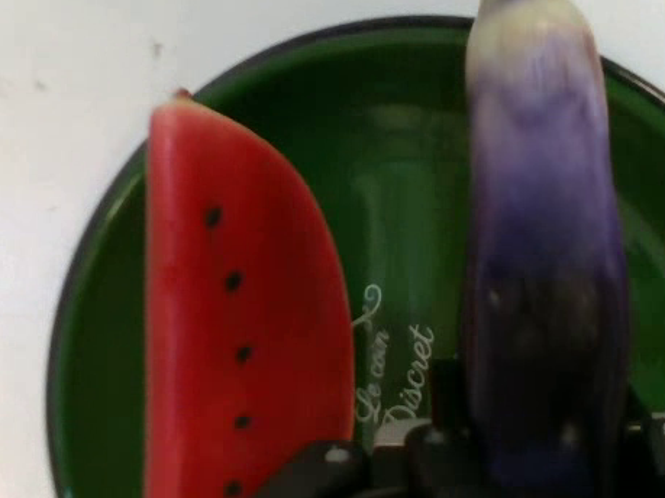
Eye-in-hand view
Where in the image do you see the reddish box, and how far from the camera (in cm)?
no reddish box in view
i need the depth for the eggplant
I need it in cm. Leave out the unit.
13.4
